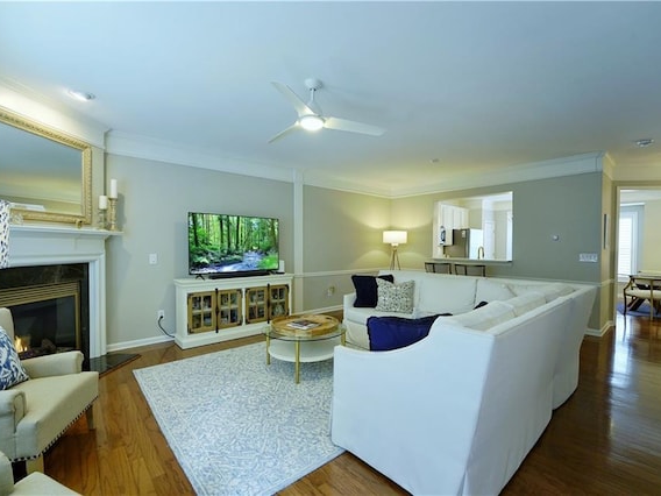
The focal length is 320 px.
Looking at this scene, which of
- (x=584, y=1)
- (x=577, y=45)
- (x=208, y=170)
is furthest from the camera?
(x=208, y=170)

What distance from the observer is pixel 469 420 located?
1376mm

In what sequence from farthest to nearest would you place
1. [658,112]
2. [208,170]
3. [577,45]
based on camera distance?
[208,170], [658,112], [577,45]

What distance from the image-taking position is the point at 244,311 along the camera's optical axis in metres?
4.38

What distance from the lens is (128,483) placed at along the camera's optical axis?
1689 mm

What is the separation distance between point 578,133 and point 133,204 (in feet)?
17.4

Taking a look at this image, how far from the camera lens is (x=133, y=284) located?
3846 millimetres

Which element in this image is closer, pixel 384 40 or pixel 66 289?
pixel 384 40

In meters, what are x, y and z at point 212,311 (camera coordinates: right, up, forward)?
(-1.54, -0.82, 4.09)

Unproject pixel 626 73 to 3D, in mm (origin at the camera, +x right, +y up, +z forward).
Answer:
(2195, 1292, 2421)

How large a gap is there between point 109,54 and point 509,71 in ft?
9.32

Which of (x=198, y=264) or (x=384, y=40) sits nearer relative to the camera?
(x=384, y=40)

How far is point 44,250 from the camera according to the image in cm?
286

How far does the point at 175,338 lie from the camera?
4114mm

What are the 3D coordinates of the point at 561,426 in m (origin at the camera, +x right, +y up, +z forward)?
(1.66, -1.29, 2.34)

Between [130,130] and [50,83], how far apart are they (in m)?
1.08

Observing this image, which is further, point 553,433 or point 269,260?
point 269,260

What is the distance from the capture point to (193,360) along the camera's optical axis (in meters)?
3.45

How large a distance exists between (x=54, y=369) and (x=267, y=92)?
2590 mm

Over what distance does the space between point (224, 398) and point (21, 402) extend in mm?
1318

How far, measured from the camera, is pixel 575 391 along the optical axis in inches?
114

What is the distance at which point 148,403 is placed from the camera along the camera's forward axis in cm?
252

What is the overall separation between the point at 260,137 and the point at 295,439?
126 inches
